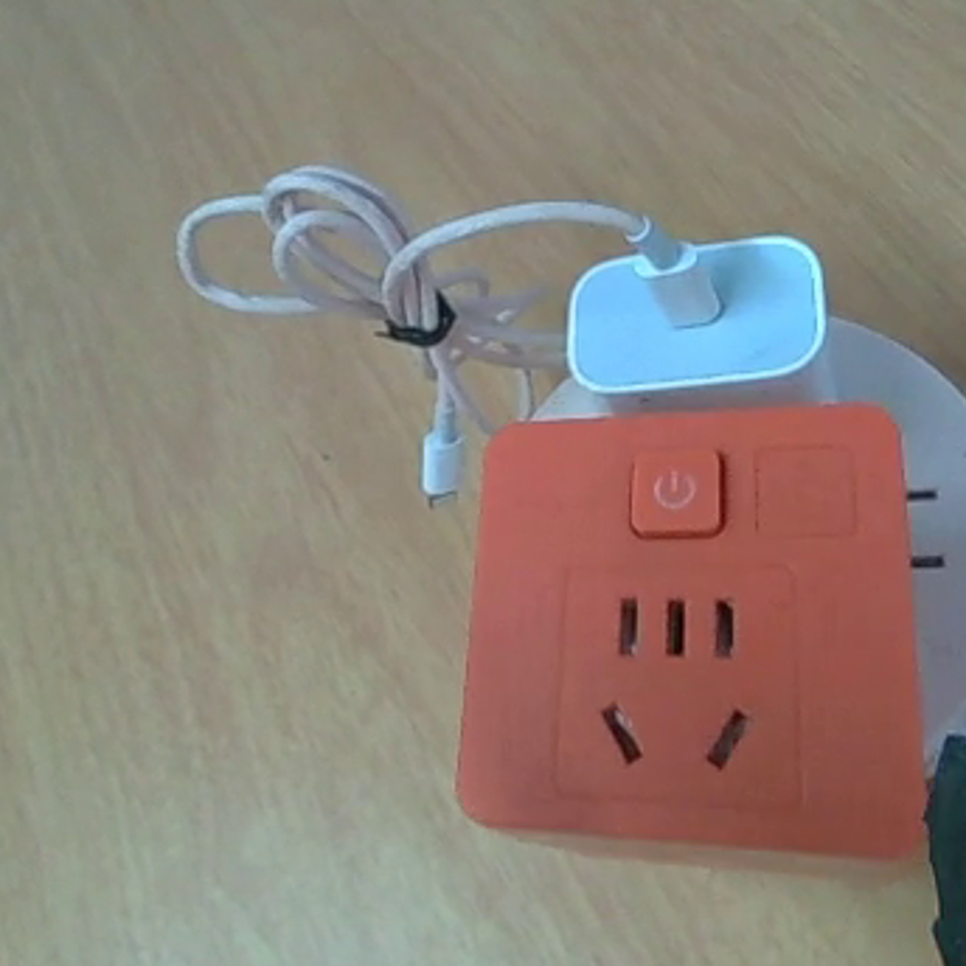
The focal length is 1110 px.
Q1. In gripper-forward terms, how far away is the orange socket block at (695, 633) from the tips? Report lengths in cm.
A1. about 4.8 cm

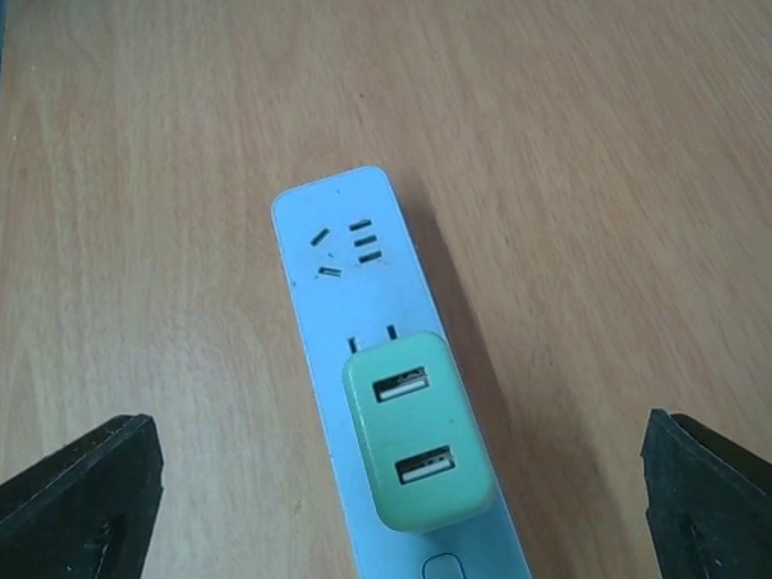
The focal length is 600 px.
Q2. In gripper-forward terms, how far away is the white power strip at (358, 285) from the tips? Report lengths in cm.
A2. about 9.8 cm

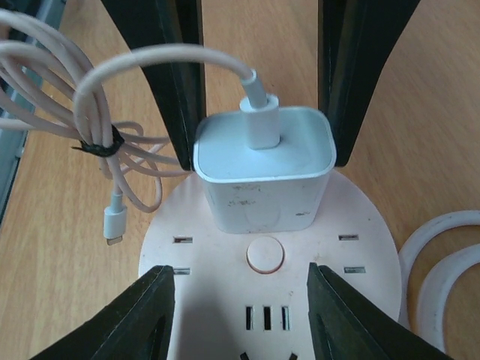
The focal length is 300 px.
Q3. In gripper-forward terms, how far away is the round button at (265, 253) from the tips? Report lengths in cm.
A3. about 1.8 cm

